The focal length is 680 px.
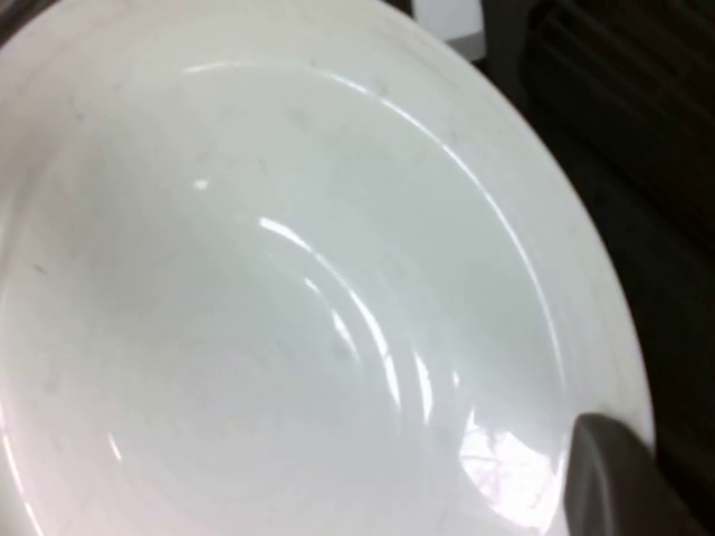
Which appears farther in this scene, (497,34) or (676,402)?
(497,34)

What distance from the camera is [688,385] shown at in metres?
0.331

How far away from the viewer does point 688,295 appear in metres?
0.340

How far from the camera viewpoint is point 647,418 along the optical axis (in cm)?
11.1

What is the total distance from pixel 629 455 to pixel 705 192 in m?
0.282

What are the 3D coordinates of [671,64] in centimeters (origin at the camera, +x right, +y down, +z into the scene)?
(16.3, -11.3, 35.2)

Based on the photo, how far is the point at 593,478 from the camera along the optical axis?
10.2cm

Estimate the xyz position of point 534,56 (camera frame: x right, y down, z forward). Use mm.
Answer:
(99, -125, 377)

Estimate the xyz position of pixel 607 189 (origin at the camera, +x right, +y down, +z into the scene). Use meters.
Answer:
(0.134, -0.050, 0.363)

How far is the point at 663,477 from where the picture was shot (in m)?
0.093

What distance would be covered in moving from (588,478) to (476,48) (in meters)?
0.335

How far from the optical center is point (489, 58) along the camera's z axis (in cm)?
39.3

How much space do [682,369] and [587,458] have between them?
25.8cm

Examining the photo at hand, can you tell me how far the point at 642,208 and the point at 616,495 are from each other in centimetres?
29.7

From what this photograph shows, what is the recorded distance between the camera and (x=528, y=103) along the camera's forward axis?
383mm

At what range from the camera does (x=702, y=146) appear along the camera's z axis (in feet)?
1.109

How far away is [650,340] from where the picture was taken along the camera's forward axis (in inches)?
13.38

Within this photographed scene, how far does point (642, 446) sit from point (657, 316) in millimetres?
263

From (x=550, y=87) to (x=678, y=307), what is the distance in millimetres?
136
